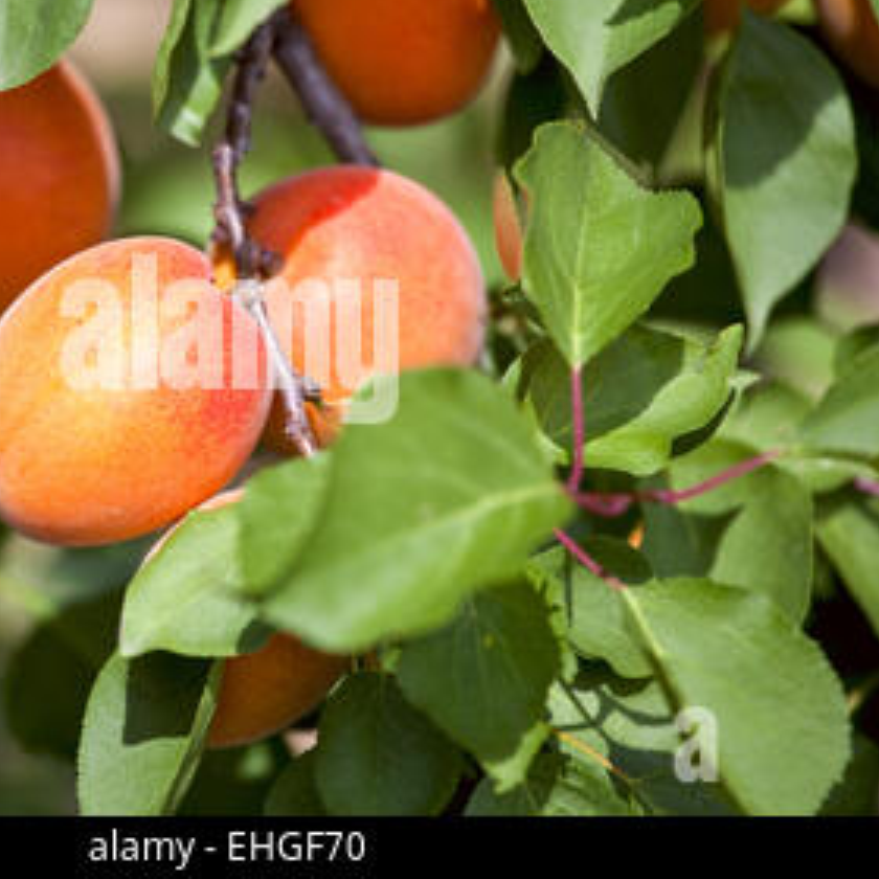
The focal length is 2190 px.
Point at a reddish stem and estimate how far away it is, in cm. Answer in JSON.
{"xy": [576, 434], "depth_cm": 31.5}
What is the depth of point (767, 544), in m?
0.358
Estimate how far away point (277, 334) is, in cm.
35.3
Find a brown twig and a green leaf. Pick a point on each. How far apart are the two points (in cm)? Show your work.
Brown twig: pixel (240, 237), depth ≈ 35.6 cm
Green leaf: pixel (780, 161), depth ≈ 37.3 cm
Offset across the image ≈ 9.3 cm
Depth offset = 37.3 − 35.6 = 1.7 cm
Straight-line distance = √(offset across the image² + depth offset²) = √(9.3² + 1.7²) = 9.5 cm
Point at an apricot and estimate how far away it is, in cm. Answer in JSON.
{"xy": [114, 393], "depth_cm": 33.0}
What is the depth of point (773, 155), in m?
0.373
